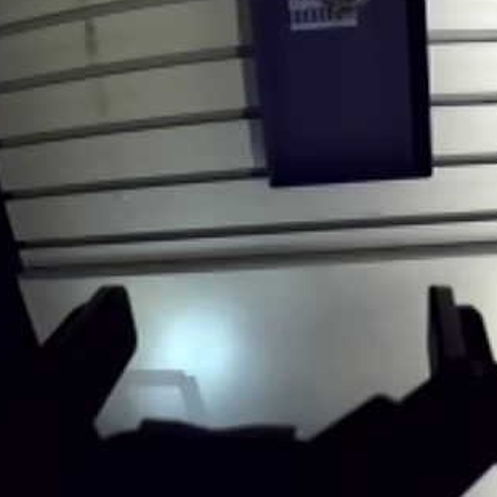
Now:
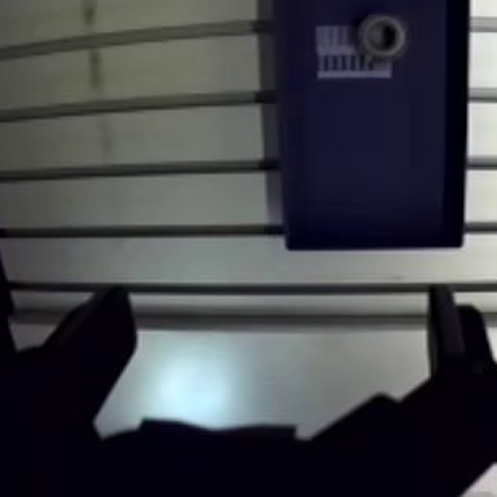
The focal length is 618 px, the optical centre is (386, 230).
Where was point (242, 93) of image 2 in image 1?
[224, 49]
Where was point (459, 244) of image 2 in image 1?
[429, 176]
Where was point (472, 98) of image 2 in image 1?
[431, 41]
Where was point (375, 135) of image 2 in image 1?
[346, 79]
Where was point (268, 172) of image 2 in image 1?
[250, 120]
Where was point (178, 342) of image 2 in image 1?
[177, 286]
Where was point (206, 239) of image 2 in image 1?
[197, 186]
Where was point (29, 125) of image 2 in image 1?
[32, 93]
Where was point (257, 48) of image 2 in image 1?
[235, 8]
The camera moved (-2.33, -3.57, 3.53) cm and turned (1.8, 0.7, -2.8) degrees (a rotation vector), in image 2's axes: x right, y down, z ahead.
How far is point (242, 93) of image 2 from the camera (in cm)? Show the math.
In image 1: (224, 49)
Lens distortion: too large to triangulate
Depth by eye ≈ 42.5 cm
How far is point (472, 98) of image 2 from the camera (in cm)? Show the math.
In image 1: (431, 41)
Lens distortion: too large to triangulate
Depth by eye ≈ 43.1 cm
